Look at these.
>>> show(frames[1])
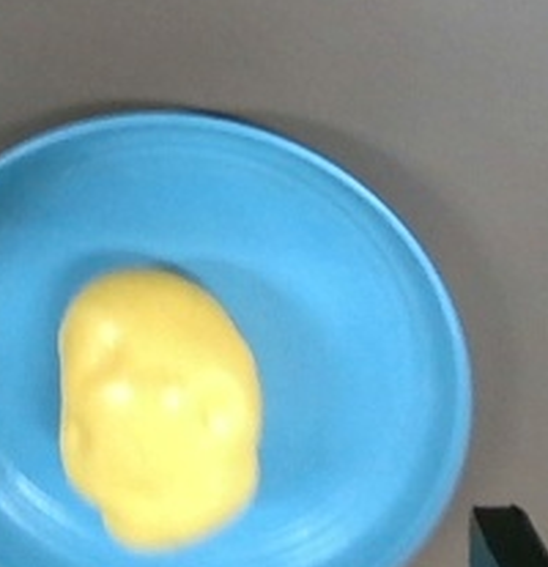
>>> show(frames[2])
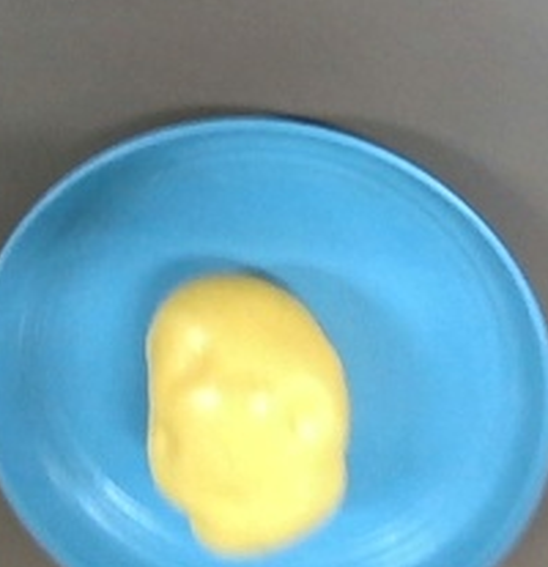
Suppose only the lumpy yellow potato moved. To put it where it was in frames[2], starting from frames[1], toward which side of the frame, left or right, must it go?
right

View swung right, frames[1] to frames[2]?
no

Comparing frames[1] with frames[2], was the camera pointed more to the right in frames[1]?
yes

